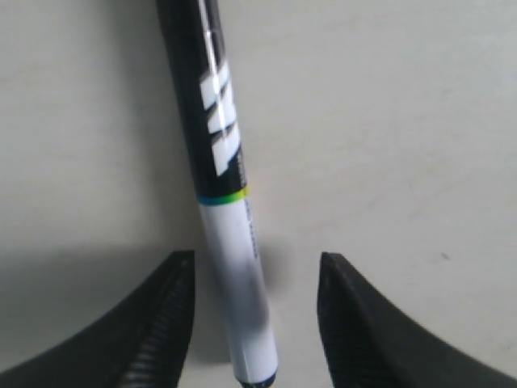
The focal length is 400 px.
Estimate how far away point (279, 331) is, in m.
0.138
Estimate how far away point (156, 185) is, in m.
0.117
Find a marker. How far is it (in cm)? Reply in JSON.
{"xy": [191, 23], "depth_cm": 9.5}
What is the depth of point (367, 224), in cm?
12.6
